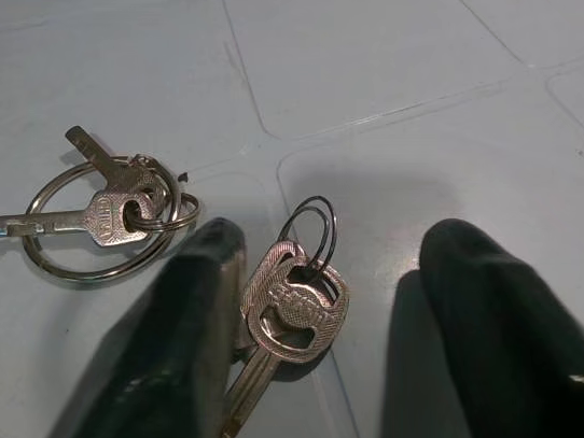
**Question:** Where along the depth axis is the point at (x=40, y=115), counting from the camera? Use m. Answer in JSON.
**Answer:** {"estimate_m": 0.146}

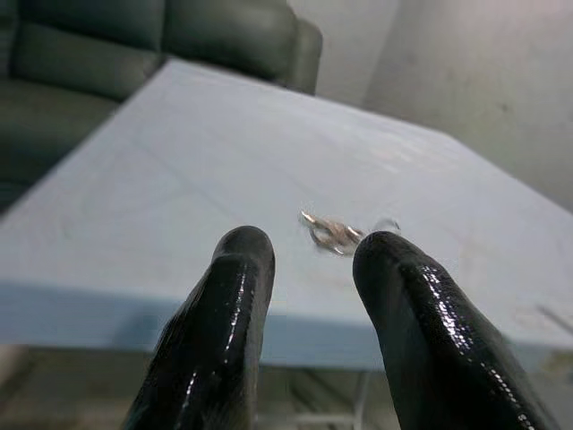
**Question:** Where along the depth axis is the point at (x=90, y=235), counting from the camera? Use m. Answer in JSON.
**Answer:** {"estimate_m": 0.216}

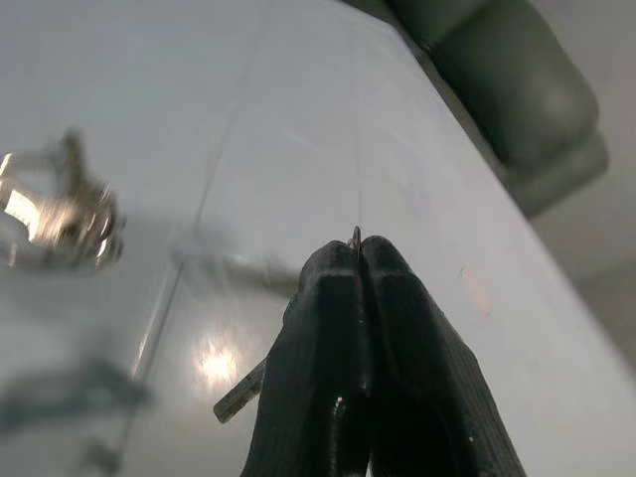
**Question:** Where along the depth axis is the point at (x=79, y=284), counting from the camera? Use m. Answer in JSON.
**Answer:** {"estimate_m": 0.132}

